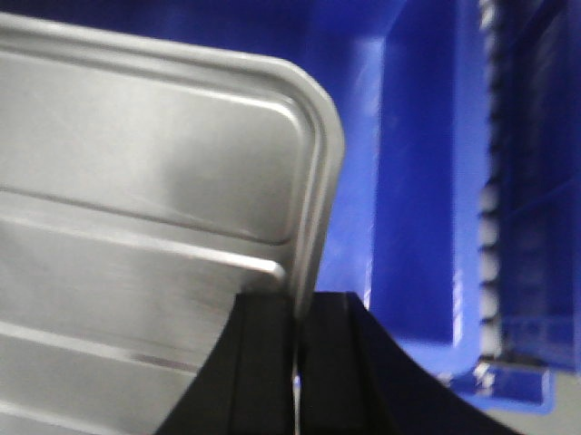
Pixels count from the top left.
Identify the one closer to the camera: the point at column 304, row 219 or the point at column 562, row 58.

the point at column 304, row 219

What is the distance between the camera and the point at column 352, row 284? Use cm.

43.2 cm

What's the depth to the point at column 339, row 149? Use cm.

10.3 cm

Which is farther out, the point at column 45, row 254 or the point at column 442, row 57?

the point at column 442, row 57

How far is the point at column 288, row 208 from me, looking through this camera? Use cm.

11.1 cm

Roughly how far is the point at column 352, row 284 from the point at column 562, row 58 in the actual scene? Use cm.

27.8 cm

